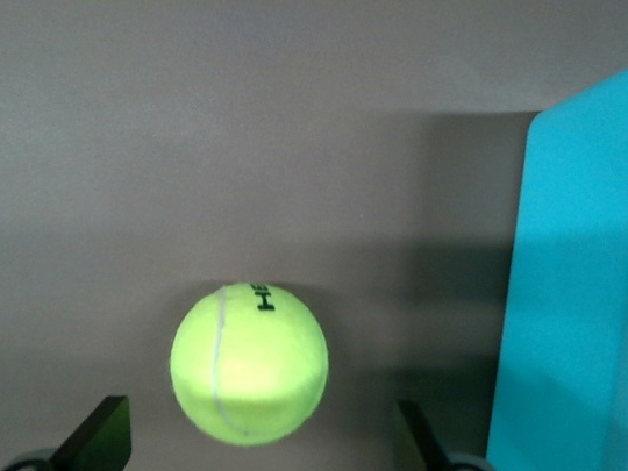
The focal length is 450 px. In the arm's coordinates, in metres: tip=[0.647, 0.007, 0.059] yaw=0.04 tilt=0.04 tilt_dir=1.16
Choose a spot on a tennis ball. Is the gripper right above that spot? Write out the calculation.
Tennis ball: pixel (249, 354)
Spot straight below the gripper: (265, 408)
Offset right in the image ≈ -0.005 m
Offset up in the image ≈ 0.021 m
Image right, in the arm's axes = (cos(yaw), sin(yaw)) = (cos(0.04), sin(0.04)) = (0.999, 0.040)
Image up, in the arm's axes = (-sin(yaw), cos(yaw)) = (-0.040, 0.999)
Move = offset right × image right + offset up × image up = -0.005 × (0.999, 0.040) + 0.021 × (-0.040, 0.999) = (-0.006, 0.021) m
Goal = tip + move = (0.647, 0.007) + (-0.006, 0.021) = (0.641, 0.028) m
Distance to move = √((-0.006)² + 0.021²) = 0.022 m
Lined up (within 0.02 m)? 0.022 ≥ 0.02, so no
